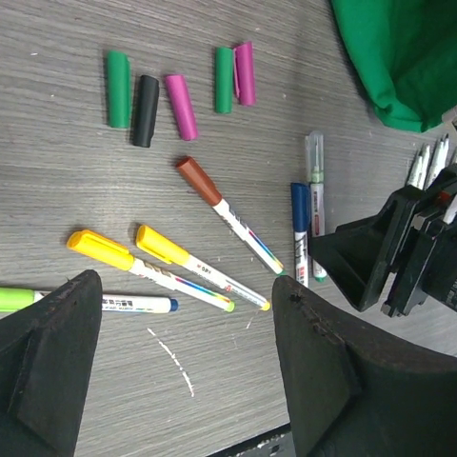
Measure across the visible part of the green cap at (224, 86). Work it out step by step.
Real span ≈ 4.1 cm
Endpoints: (224, 48), (224, 112)
Span in the image = 112 − 48 = 64 px
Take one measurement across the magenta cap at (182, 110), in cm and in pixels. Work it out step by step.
Real span ≈ 4.1 cm
Endpoints: (173, 74), (191, 140)
Span in the image = √((191 − 173)² + (140 − 74)²) = 68 px
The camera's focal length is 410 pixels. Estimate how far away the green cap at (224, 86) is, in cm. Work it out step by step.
Distance = focal length × real span ÷ span in the image = 410 × 4.1 ÷ 64 = 26.3 cm
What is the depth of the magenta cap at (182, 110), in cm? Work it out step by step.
Distance = focal length × real span ÷ span in the image = 410 × 4.1 ÷ 68 = 24.7 cm
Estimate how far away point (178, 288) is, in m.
0.284
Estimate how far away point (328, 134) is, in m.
0.358
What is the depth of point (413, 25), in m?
0.373
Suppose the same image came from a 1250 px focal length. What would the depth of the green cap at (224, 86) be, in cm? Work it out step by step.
Distance = focal length × real span ÷ span in the image = 1250 × 4.1 ÷ 64 = 80.1 cm
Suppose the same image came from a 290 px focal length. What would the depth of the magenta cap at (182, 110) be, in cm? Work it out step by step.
Distance = focal length × real span ÷ span in the image = 290 × 4.1 ÷ 68 = 17.5 cm
